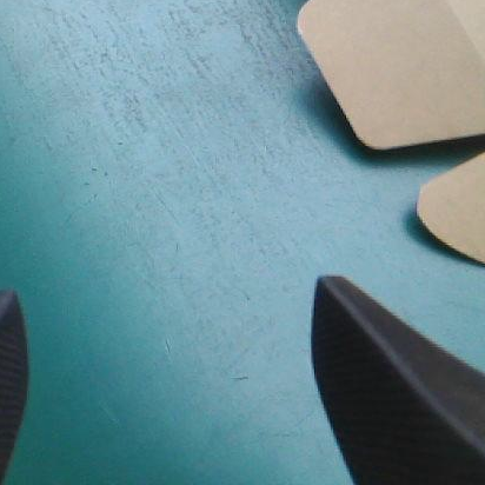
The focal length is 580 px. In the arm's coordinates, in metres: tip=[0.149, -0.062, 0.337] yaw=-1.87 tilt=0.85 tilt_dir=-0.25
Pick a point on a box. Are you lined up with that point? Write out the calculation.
Box: pixel (429, 50)
Where the gripper would land if it went straight down: (194, 430)
Offset right in the image ≈ 0.159 m
Offset up in the image ≈ 0.207 m
Image right, in the arm's axes = (cos(yaw), sin(yaw)) = (cos(-1.87), sin(-1.87)) = (-0.295, -0.956)
Image up, in the arm's axes = (-sin(yaw), cos(yaw)) = (0.956, -0.295)
Move = offset right × image right + offset up × image up = 0.159 × (-0.295, -0.956) + 0.207 × (0.956, -0.295) = (0.151, -0.213) m
New position = tip + move = (0.149, -0.062) + (0.151, -0.213) = (0.300, -0.275) m
Length of the move = √(0.151² + (-0.213)²) = 0.261 m
Lined up (within 0.02 m)? 0.261 ≥ 0.02, so no
